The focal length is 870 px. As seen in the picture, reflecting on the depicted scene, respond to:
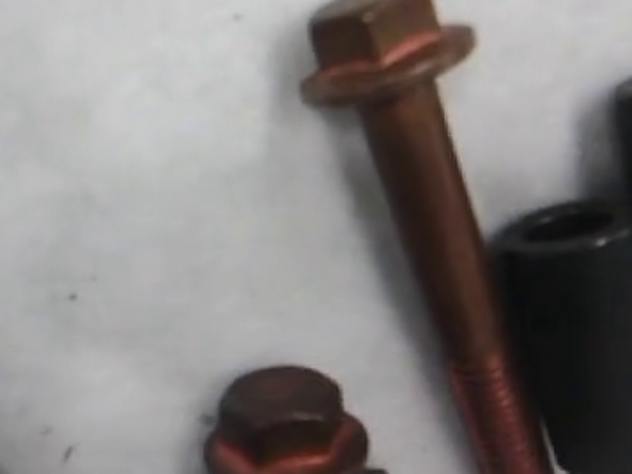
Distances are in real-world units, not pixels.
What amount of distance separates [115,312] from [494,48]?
0.184 ft

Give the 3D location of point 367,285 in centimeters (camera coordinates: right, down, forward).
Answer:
(0.7, 0.6, 11.1)

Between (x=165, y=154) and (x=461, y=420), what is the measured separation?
5.0 cm

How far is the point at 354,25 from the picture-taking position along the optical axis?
0.291ft

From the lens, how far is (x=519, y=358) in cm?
10.8

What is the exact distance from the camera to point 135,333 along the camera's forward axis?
0.345 ft

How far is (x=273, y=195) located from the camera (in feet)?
0.345

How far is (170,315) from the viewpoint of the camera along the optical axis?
10.6cm

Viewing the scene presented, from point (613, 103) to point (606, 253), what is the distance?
2.3cm

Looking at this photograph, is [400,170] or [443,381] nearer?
[400,170]

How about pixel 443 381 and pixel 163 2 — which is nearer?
pixel 163 2

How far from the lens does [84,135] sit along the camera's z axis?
9.8 cm

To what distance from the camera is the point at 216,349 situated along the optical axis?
108 millimetres

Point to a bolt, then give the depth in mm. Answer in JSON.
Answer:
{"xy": [284, 448], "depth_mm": 97}

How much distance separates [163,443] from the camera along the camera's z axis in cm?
11.0

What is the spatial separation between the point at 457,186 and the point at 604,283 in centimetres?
2.1

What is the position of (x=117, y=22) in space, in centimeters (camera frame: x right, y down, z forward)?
(-2.2, -2.4, 9.6)
